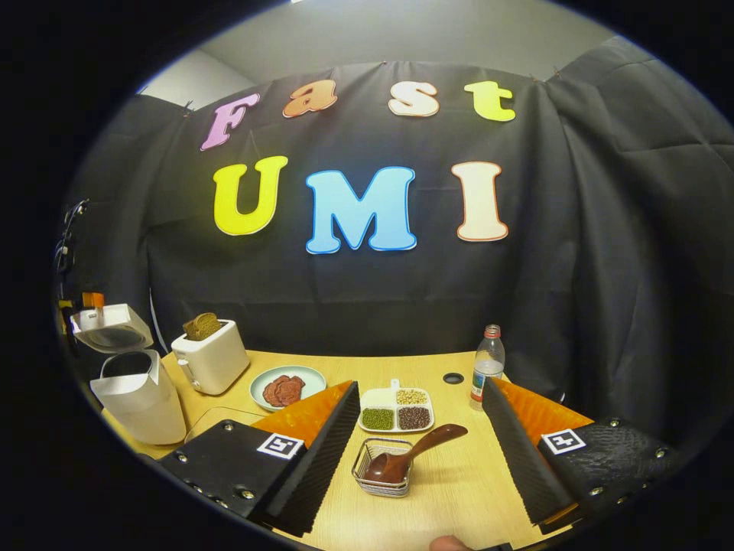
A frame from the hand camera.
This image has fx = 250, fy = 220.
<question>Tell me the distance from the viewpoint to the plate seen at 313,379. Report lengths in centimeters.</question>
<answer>58.6 centimetres</answer>
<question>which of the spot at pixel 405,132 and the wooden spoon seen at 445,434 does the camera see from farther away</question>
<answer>The spot at pixel 405,132</answer>
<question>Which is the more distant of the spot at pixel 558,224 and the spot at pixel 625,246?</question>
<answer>The spot at pixel 558,224</answer>
